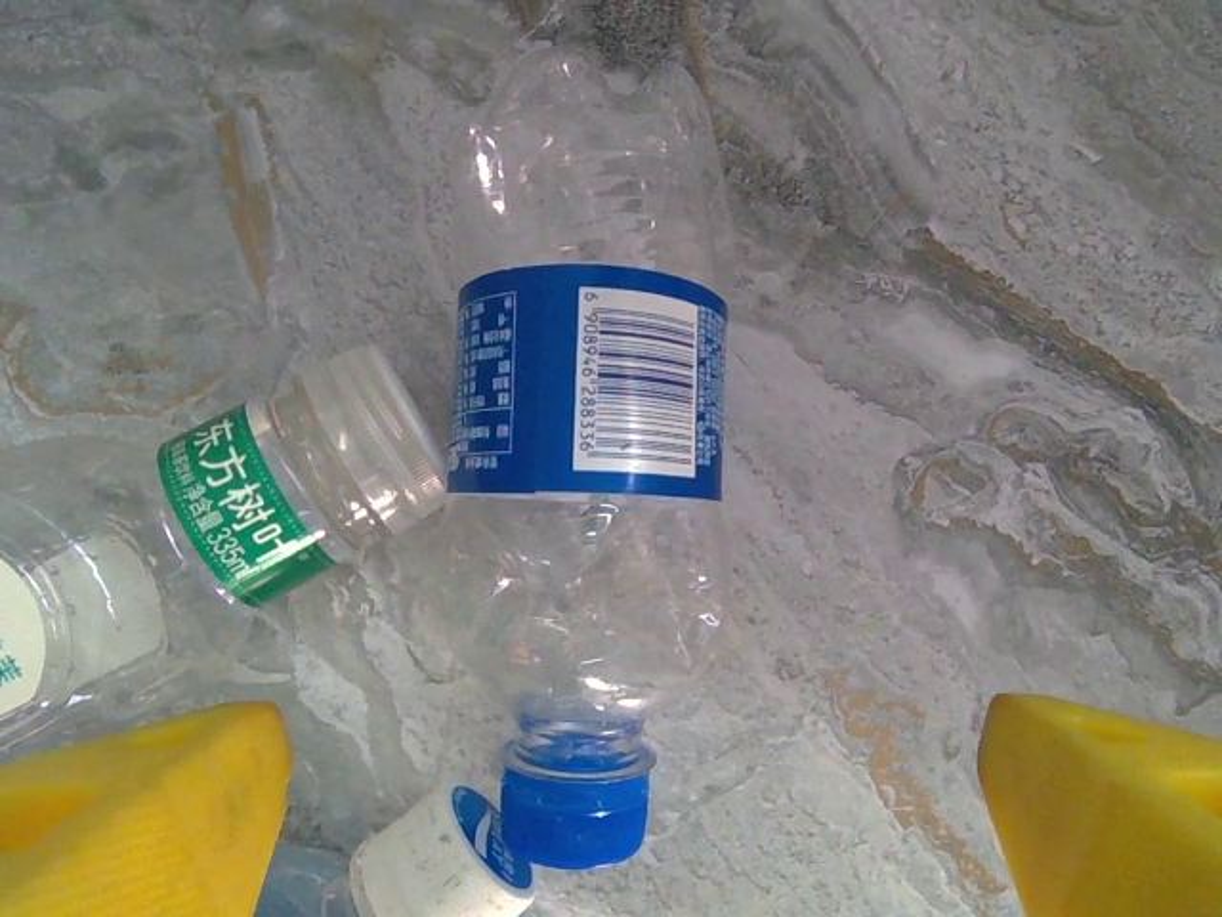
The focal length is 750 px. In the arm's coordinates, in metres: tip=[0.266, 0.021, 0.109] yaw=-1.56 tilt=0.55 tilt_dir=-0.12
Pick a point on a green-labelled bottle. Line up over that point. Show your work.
Green-labelled bottle: pixel (287, 488)
Where the gripper would land: (610, 670)
Offset right in the image: about -0.063 m
Offset up in the image: about 0.035 m
Image right, in the arm's axes = (cos(yaw), sin(yaw)) = (cos(-1.56), sin(-1.56)) = (0.011, -1.000)
Image up, in the arm's axes = (-sin(yaw), cos(yaw)) = (1.000, 0.011)
Move = offset right * image right + offset up * image up = -0.063 * (0.011, -1.000) + 0.035 * (1.000, 0.011) = (0.034, 0.063) m
Target = tip + move = (0.266, 0.021) + (0.034, 0.063) = (0.300, 0.084) m
Length of the move = sqrt(0.034^2 + 0.063^2) = 0.072 m
Already lined up (within 0.02 m)? 0.072 >= 0.02, so no
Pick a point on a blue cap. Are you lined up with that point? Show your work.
Blue cap: pixel (575, 814)
Where the gripper would land: (610, 670)
Offset right in the image: about -0.006 m
Offset up in the image: about -0.028 m
Image right, in the arm's axes = (cos(yaw), sin(yaw)) = (cos(-1.56), sin(-1.56)) = (0.011, -1.000)
Image up, in the arm's axes = (-sin(yaw), cos(yaw)) = (1.000, 0.011)
Move = offset right * image right + offset up * image up = -0.006 * (0.011, -1.000) + (-0.028) * (1.000, 0.011) = (-0.028, 0.006) m
Target = tip + move = (0.266, 0.021) + (-0.028, 0.006) = (0.238, 0.027) m
Length of the move = sqrt((-0.028)^2 + 0.006^2) = 0.029 m
Lined up (within 0.02 m)? 0.029 >= 0.02, so no
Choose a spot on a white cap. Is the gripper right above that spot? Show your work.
White cap: pixel (436, 870)
Where the gripper would land: (610, 670)
Offset right in the image: about -0.032 m
Offset up in the image: about -0.038 m
Image right, in the arm's axes = (cos(yaw), sin(yaw)) = (cos(-1.56), sin(-1.56)) = (0.011, -1.000)
Image up, in the arm's axes = (-sin(yaw), cos(yaw)) = (1.000, 0.011)
Move = offset right * image right + offset up * image up = -0.032 * (0.011, -1.000) + (-0.038) * (1.000, 0.011) = (-0.038, 0.032) m
Target = tip + move = (0.266, 0.021) + (-0.038, 0.032) = (0.228, 0.053) m
Length of the move = sqrt((-0.038)^2 + 0.032^2) = 0.050 m
Lined up (within 0.02 m)? 0.050 >= 0.02, so no
